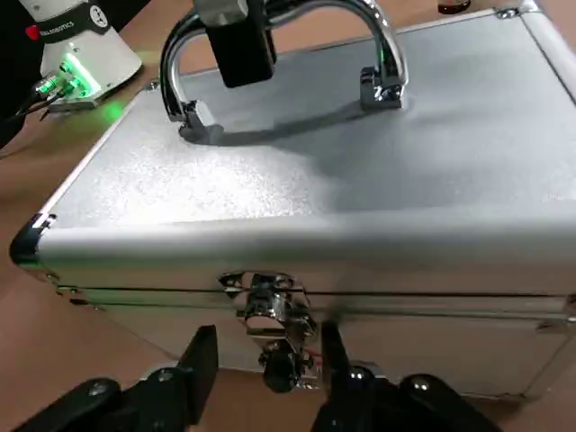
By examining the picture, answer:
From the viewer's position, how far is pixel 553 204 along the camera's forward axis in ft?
0.319

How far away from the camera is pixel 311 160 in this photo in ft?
0.442

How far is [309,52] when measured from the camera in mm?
193

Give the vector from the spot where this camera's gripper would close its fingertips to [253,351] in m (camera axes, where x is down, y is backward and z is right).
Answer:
(0.023, -0.044, -0.012)

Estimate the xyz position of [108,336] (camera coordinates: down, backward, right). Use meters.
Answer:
(0.109, -0.317, -0.166)

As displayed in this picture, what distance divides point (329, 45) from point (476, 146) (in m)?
0.111

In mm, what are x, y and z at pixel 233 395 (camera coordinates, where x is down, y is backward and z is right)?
(128, -250, -40)

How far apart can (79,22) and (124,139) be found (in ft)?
2.016

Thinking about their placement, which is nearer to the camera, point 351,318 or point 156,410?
point 156,410

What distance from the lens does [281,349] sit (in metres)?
0.147

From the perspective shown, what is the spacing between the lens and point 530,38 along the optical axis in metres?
0.144

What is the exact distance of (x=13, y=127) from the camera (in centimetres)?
71.0

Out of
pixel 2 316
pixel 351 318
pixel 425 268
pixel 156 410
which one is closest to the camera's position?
pixel 156 410

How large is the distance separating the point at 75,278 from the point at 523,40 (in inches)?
8.73

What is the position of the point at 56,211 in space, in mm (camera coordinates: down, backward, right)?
(-3, -165, -111)

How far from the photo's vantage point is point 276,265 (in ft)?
0.394

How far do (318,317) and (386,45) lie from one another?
0.109m

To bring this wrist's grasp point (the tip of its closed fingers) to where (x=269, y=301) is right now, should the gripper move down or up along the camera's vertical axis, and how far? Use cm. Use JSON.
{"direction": "up", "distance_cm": 2.4}

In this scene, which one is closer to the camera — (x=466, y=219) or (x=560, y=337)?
(x=466, y=219)

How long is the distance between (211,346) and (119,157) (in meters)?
0.107

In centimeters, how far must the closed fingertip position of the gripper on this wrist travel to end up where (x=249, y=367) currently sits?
9.4

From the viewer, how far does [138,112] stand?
8.22 inches

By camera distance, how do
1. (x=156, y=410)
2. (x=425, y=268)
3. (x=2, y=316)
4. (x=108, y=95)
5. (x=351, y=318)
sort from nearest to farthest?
(x=156, y=410) < (x=425, y=268) < (x=351, y=318) < (x=2, y=316) < (x=108, y=95)

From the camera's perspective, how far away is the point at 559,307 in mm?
109

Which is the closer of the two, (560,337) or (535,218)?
(535,218)

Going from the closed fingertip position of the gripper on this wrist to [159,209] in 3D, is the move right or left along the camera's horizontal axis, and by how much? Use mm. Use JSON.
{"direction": "left", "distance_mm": 44}

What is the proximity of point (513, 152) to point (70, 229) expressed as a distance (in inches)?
6.89
